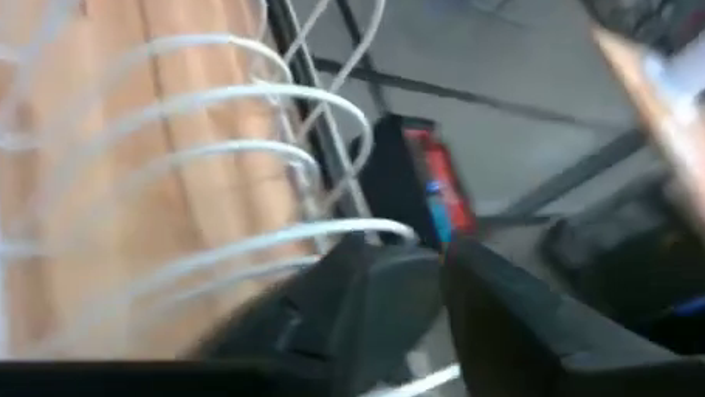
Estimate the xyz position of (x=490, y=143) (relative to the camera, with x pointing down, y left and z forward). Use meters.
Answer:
(-0.261, -0.651, 2.354)

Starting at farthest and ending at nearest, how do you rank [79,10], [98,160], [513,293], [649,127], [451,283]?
1. [649,127]
2. [79,10]
3. [98,160]
4. [451,283]
5. [513,293]

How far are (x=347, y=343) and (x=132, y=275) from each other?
0.31 metres

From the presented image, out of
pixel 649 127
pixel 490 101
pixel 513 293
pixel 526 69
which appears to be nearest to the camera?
pixel 513 293

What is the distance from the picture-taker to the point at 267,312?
0.236ft

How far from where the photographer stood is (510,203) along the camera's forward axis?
2093 millimetres

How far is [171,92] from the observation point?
437 mm

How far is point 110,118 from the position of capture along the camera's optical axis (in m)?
0.39

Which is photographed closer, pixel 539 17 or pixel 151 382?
pixel 151 382

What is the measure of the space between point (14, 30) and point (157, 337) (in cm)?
25.7

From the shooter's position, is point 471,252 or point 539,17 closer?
point 471,252

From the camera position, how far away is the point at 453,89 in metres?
2.40

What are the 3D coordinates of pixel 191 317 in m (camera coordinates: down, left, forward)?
(0.080, 0.109, 0.354)

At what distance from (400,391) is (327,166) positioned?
0.857 feet

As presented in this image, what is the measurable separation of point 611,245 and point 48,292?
2083 millimetres

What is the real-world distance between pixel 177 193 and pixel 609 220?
2018mm

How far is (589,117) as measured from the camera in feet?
10.56

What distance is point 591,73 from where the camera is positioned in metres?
3.66

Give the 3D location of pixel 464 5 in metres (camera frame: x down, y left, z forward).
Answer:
(-1.171, -0.677, 2.979)

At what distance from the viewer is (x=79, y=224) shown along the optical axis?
1.126 ft

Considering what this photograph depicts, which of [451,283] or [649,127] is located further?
[649,127]

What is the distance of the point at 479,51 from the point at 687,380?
2.95 metres

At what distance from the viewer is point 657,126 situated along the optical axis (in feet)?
4.65
